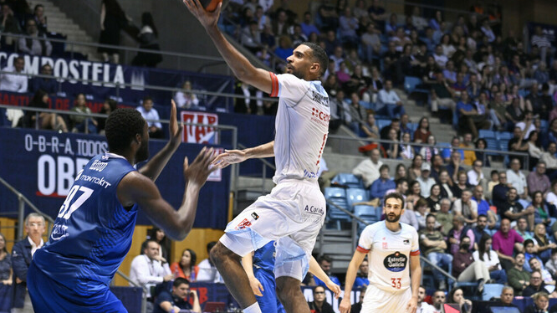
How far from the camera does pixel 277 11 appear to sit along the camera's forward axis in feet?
76.3

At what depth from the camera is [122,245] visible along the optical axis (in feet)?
17.0

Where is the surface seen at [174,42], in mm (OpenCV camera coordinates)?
(-2622, -2875, 22858)

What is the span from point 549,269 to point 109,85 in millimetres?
9465

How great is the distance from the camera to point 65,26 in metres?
22.4

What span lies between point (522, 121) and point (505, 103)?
28.9 inches

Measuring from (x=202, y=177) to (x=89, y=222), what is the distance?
72 centimetres

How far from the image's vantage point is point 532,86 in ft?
82.1

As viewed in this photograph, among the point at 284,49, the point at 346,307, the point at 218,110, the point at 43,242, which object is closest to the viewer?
the point at 346,307

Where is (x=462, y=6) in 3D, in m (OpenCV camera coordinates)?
(6.28, -5.11, 30.72)

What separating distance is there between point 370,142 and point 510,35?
9.84 meters

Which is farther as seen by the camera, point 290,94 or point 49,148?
point 49,148

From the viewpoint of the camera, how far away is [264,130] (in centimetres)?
1836

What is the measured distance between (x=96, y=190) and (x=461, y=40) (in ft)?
72.1

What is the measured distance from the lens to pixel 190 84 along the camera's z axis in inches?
746

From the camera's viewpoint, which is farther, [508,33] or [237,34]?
[508,33]

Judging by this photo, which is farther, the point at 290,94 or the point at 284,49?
the point at 284,49

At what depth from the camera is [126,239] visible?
5192 mm

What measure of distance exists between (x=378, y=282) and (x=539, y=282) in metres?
6.59

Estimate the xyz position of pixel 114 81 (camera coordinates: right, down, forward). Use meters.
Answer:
(-3.33, -1.52, 18.49)

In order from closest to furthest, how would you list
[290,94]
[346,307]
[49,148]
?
[290,94] → [346,307] → [49,148]

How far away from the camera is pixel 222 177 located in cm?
1624

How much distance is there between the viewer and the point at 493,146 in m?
22.7
